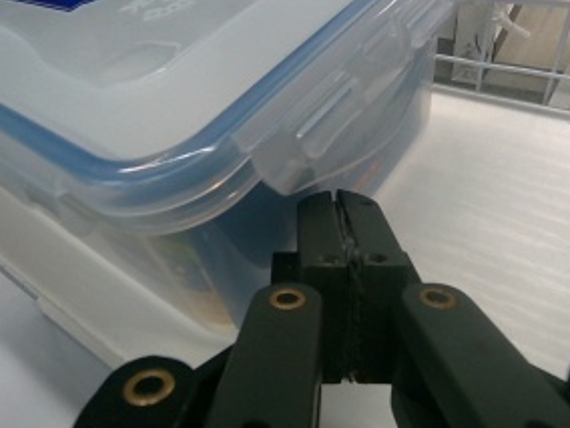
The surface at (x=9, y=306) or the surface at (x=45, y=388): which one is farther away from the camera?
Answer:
the surface at (x=9, y=306)
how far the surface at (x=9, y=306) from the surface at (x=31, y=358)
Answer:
7.0 cm
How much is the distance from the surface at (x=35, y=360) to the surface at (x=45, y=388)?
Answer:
3.0 cm
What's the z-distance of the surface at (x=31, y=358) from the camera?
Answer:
36.9 cm
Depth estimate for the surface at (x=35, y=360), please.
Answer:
36.8 cm
